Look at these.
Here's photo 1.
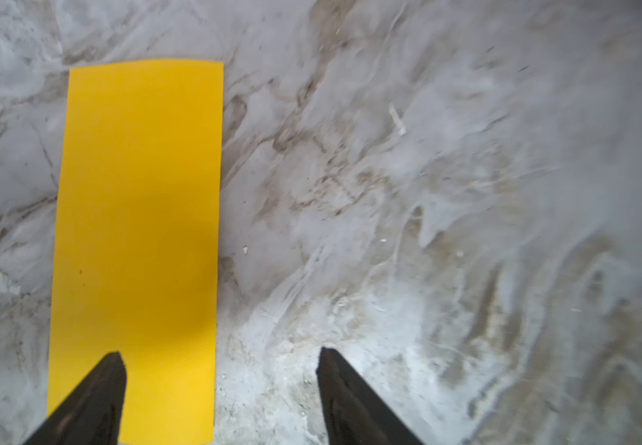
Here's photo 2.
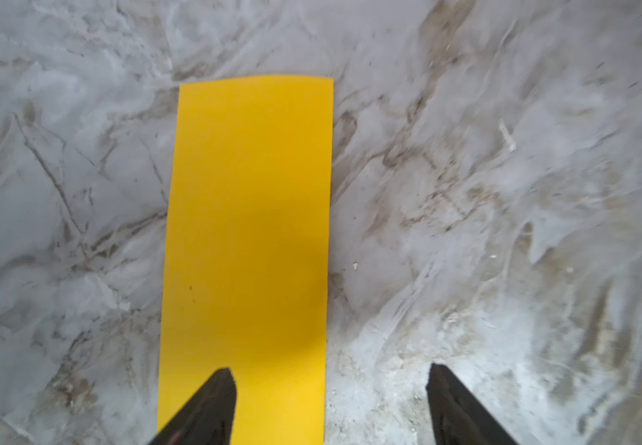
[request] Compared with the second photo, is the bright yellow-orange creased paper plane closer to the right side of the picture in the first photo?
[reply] No
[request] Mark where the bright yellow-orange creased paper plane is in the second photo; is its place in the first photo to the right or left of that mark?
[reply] Left
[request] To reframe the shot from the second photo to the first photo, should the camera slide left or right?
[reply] Right
